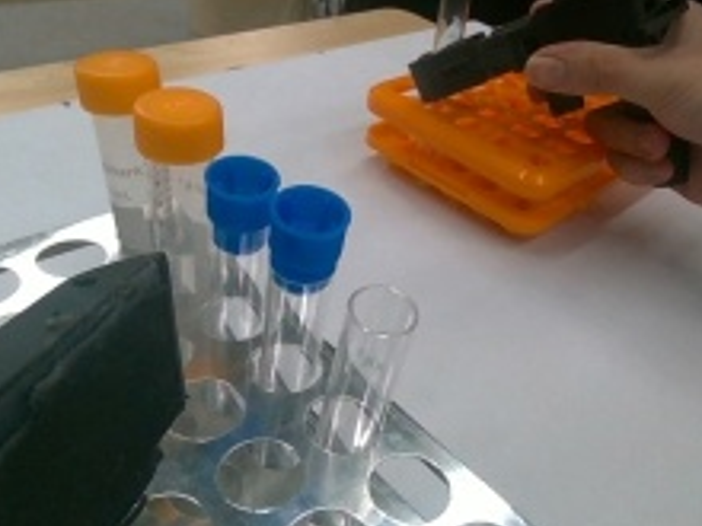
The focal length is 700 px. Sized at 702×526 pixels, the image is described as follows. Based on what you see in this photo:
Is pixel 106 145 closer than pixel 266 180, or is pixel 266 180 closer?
pixel 266 180

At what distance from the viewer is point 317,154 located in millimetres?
425

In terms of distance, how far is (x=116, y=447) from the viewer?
7.8 cm

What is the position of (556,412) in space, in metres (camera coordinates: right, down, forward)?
(0.085, 0.062, 0.275)

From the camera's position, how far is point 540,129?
0.372m

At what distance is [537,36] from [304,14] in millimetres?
1690

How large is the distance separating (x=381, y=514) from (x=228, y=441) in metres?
0.039

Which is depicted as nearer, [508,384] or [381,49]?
[508,384]

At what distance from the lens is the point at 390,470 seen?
0.161 m

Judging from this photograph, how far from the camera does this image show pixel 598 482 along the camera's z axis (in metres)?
0.248

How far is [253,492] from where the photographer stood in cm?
15.3

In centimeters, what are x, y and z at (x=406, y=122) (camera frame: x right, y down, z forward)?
(3.1, -7.7, 37.8)

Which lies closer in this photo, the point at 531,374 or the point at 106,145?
the point at 106,145

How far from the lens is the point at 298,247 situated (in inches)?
5.52

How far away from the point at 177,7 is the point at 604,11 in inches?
63.43

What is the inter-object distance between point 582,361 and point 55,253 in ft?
0.699

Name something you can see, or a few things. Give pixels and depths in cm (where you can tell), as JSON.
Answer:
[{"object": "clear uncapped tube", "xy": [454, 7]}, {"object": "orange rack", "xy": [492, 160], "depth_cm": 34.6}]

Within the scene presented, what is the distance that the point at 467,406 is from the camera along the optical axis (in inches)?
10.78
